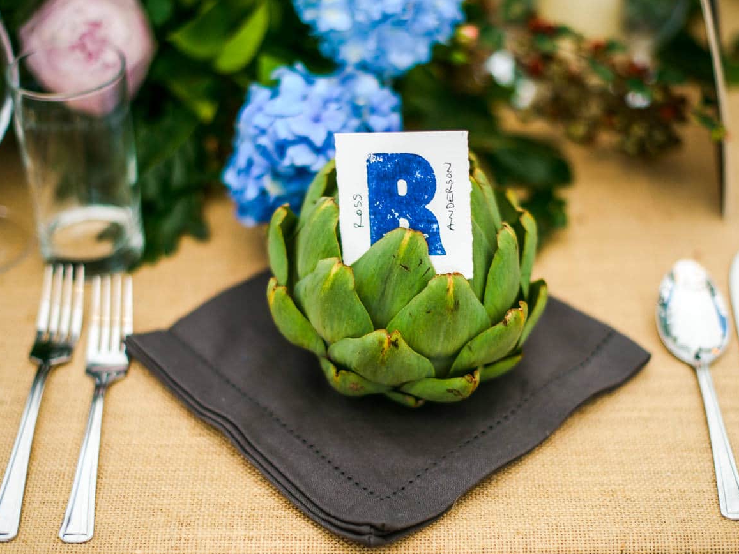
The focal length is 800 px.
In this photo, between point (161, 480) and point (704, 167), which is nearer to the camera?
point (161, 480)

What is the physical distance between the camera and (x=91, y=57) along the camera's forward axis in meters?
0.68

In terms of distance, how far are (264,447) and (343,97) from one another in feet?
0.92

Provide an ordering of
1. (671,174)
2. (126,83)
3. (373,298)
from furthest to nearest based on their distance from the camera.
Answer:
(671,174)
(126,83)
(373,298)

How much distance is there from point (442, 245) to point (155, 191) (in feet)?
1.09

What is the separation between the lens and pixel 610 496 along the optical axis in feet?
1.72

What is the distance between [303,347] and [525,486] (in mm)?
177

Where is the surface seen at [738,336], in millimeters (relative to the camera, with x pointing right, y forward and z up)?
(292, 630, -47)

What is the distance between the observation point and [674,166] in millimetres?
819

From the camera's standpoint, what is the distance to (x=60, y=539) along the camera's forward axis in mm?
501

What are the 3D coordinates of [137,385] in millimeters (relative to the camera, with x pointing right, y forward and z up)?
(-174, 604, -82)

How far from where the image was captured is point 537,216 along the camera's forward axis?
74 cm

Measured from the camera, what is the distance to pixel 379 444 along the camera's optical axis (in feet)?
1.78

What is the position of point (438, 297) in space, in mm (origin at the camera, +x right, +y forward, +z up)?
(41, 476, -12)

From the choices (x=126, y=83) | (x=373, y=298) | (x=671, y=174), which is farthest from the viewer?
(x=671, y=174)

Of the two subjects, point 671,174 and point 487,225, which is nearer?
point 487,225

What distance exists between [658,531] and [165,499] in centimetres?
32

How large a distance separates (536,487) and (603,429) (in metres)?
0.08

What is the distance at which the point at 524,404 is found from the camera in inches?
22.6

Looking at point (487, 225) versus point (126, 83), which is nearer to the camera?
point (487, 225)

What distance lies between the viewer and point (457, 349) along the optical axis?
1.66 ft

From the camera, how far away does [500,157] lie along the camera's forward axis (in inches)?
31.1

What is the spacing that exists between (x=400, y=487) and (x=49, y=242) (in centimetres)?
38
